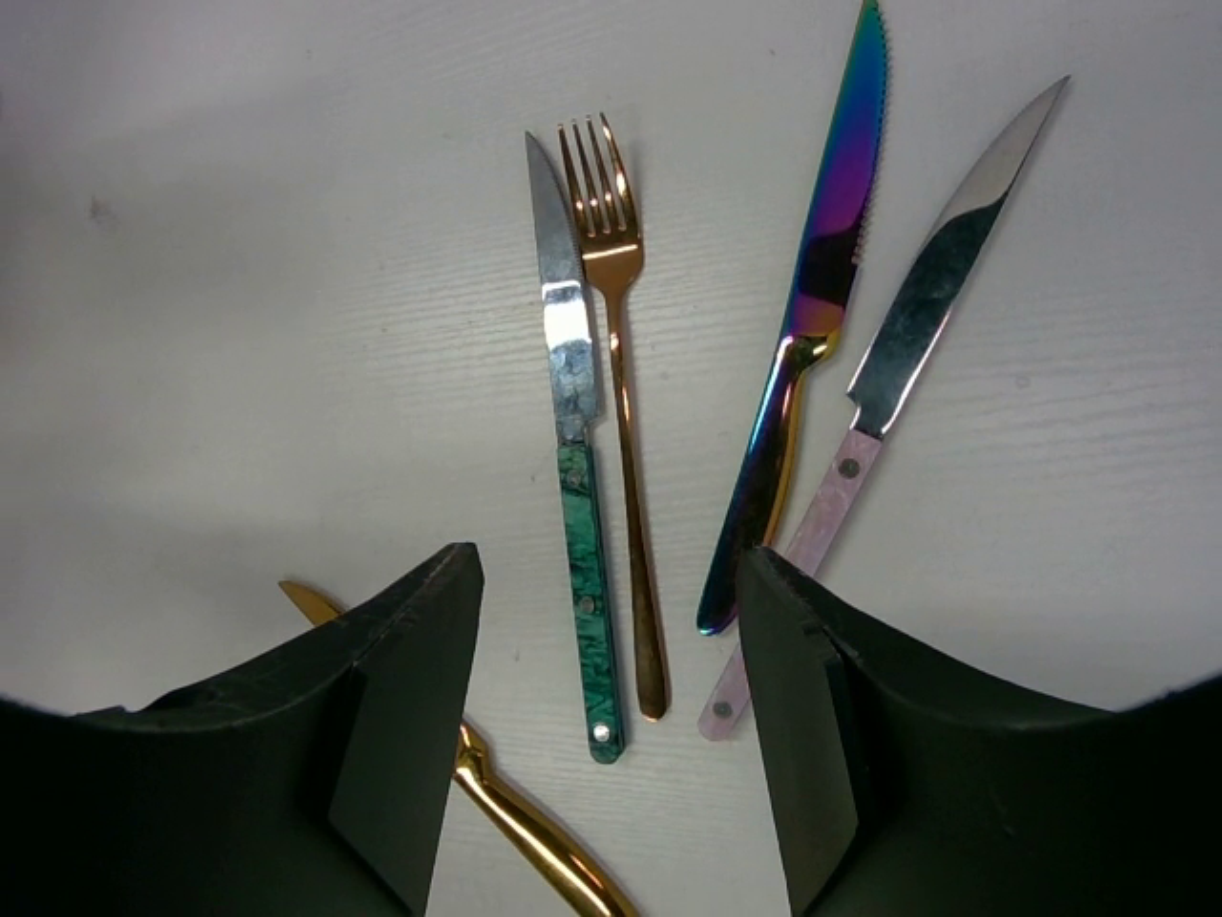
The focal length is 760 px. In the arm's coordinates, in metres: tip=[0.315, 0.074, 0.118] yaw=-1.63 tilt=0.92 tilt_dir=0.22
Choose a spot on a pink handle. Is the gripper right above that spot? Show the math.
Pink handle: pixel (842, 482)
Where the gripper would land: (726, 519)
Gap right in the image ≈ 0.038 m
Gap up in the image ≈ 0.012 m
Image right, in the arm's axes = (cos(yaw), sin(yaw)) = (cos(-1.63), sin(-1.63)) = (-0.059, -0.998)
Image up, in the arm's axes = (-sin(yaw), cos(yaw)) = (0.998, -0.059)
Move = gap right * image right + gap up * image up = 0.038 * (-0.059, -0.998) + 0.012 * (0.998, -0.059) = (0.010, -0.039) m
New position = tip + move = (0.315, 0.074) + (0.010, -0.039) = (0.325, 0.035) m
Distance to move = sqrt(0.010^2 + (-0.039)^2) = 0.040 m
Lined up (within 0.02 m)? 0.040 >= 0.02, so no
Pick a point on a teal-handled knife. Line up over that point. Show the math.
Teal-handled knife: pixel (562, 276)
Where the gripper would land: (726, 519)
Gap right in the image ≈ -0.060 m
Gap up in the image ≈ 0.089 m
Image right, in the arm's axes = (cos(yaw), sin(yaw)) = (cos(-1.63), sin(-1.63)) = (-0.059, -0.998)
Image up, in the arm's axes = (-sin(yaw), cos(yaw)) = (0.998, -0.059)
Move = gap right * image right + gap up * image up = -0.060 * (-0.059, -0.998) + 0.089 * (0.998, -0.059) = (0.092, 0.055) m
New position = tip + move = (0.315, 0.074) + (0.092, 0.055) = (0.407, 0.129) m
Distance to move = sqrt(0.092^2 + 0.055^2) = 0.107 m
Lined up to begin with (within 0.02 m)? 0.107 >= 0.02, so no
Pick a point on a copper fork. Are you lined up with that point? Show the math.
Copper fork: pixel (604, 209)
Where the gripper would land: (726, 519)
Gap right in the image ≈ -0.043 m
Gap up in the image ≈ 0.112 m
Image right, in the arm's axes = (cos(yaw), sin(yaw)) = (cos(-1.63), sin(-1.63)) = (-0.059, -0.998)
Image up, in the arm's axes = (-sin(yaw), cos(yaw)) = (0.998, -0.059)
Move = gap right * image right + gap up * image up = -0.043 * (-0.059, -0.998) + 0.112 * (0.998, -0.059) = (0.114, 0.036) m
New position = tip + move = (0.315, 0.074) + (0.114, 0.036) = (0.429, 0.110) m
Distance to move = sqrt(0.114^2 + 0.036^2) = 0.120 m
Lined up (within 0.02 m)? 0.120 >= 0.02, so no
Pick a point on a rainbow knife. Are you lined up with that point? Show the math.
Rainbow knife: pixel (833, 234)
Where the gripper would land: (726, 519)
Gap right in the image ≈ 0.037 m
Gap up in the image ≈ 0.093 m
Image right, in the arm's axes = (cos(yaw), sin(yaw)) = (cos(-1.63), sin(-1.63)) = (-0.059, -0.998)
Image up, in the arm's axes = (-sin(yaw), cos(yaw)) = (0.998, -0.059)
Move = gap right * image right + gap up * image up = 0.037 * (-0.059, -0.998) + 0.093 * (0.998, -0.059) = (0.091, -0.042) m
New position = tip + move = (0.315, 0.074) + (0.091, -0.042) = (0.406, 0.032) m
Distance to move = sqrt(0.091^2 + (-0.042)^2) = 0.100 m
Lined up (within 0.02 m)? 0.100 >= 0.02, so no
